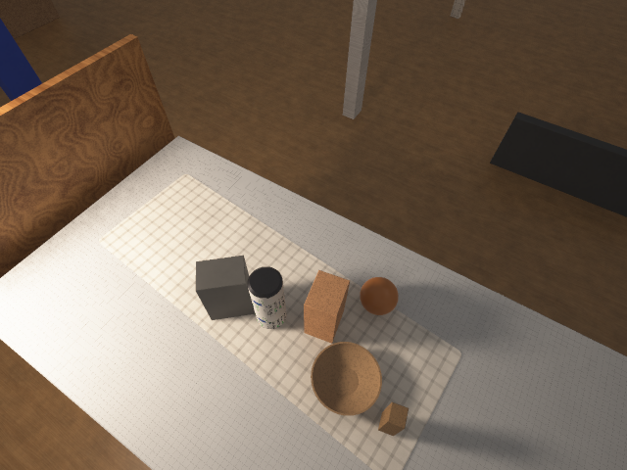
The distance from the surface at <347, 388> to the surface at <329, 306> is 14.9 centimetres.
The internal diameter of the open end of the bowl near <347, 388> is 10.6 centimetres.
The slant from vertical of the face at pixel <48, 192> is 0°.
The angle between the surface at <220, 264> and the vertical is 90°.
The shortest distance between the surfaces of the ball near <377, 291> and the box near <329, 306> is 2.8 centimetres.
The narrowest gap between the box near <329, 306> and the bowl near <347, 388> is 0.9 centimetres.
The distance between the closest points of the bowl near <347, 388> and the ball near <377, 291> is 6.1 centimetres.
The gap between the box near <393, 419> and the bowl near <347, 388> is 1.7 centimetres.
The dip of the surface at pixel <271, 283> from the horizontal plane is 0°.
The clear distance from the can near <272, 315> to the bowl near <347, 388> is 8.6 centimetres.
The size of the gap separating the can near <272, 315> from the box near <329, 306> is 3.9 centimetres.
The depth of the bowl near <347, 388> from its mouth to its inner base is 2.6 centimetres.
